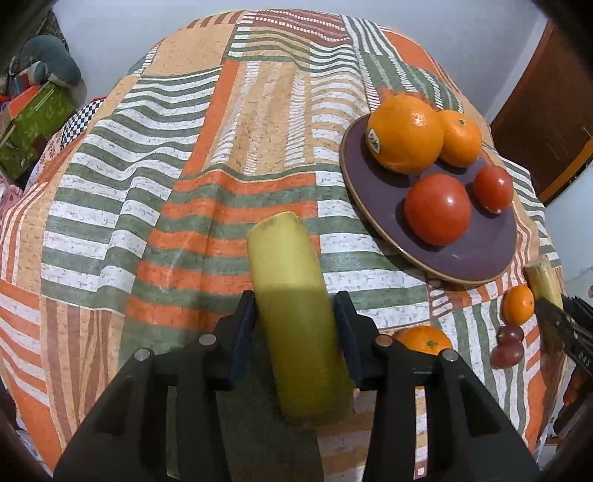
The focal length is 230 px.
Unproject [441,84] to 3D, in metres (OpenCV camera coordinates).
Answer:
(0.268, -0.286, 0.284)

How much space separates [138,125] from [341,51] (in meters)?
0.307

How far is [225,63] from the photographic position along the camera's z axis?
0.216 m

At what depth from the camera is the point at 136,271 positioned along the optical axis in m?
0.109

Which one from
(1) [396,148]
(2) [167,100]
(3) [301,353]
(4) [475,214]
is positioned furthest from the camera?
(2) [167,100]

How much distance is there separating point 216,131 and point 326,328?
18.5cm

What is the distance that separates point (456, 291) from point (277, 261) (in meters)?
0.133

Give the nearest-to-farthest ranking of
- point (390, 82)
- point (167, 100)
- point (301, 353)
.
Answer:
point (301, 353)
point (167, 100)
point (390, 82)

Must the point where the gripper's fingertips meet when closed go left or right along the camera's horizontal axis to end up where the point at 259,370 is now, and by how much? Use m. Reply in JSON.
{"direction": "left", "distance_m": 0.020}

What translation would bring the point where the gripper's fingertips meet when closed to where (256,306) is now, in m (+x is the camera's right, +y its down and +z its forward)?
(-0.020, -0.002, -0.024)

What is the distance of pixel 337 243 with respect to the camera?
13.9 cm

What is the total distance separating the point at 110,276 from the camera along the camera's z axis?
95mm

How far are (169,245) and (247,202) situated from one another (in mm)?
60

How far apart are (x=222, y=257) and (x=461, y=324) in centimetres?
16.9

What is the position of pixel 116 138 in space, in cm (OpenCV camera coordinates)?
(-17.1, -9.5, 14.9)

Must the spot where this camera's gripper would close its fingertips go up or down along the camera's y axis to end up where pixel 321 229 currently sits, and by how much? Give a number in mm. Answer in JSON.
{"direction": "up", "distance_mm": 41}

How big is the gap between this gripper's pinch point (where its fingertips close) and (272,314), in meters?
0.035

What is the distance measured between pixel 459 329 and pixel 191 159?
0.245 meters

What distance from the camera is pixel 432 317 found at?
0.127 metres

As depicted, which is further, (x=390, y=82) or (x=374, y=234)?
(x=390, y=82)

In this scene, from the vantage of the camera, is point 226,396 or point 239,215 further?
point 239,215

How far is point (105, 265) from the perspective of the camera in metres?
0.100

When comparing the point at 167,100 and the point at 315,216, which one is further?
the point at 167,100

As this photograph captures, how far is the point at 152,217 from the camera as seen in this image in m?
0.131

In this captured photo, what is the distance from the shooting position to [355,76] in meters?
0.234

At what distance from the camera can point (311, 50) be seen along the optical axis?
260 millimetres

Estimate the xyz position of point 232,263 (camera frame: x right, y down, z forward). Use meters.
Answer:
(-0.040, 0.015, 0.136)
